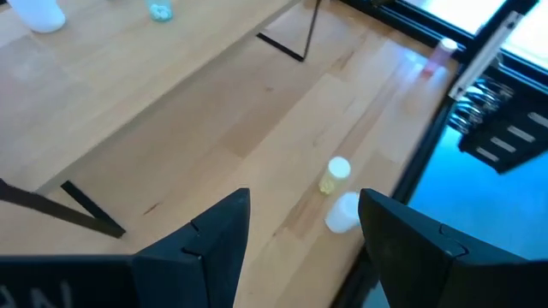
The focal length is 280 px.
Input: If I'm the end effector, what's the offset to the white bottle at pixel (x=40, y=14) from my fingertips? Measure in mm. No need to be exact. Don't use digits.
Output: two hundred twenty-seven millimetres to the left, ninety-two millimetres up, one hundred eighty-three millimetres forward
